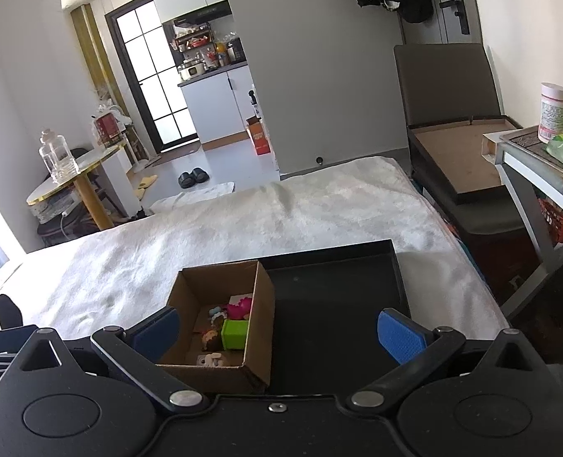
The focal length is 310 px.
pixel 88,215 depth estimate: 58.3 inches
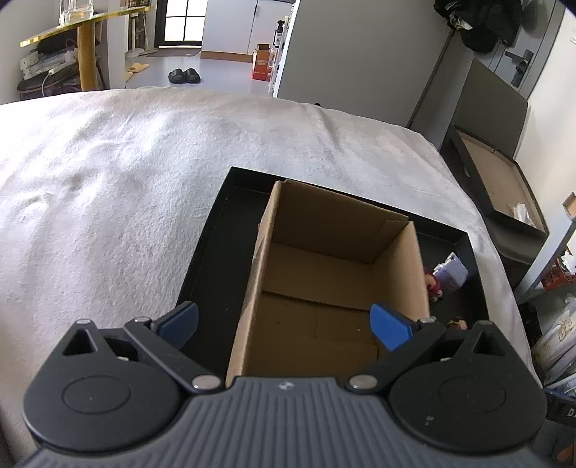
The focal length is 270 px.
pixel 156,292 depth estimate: 9.8 inches
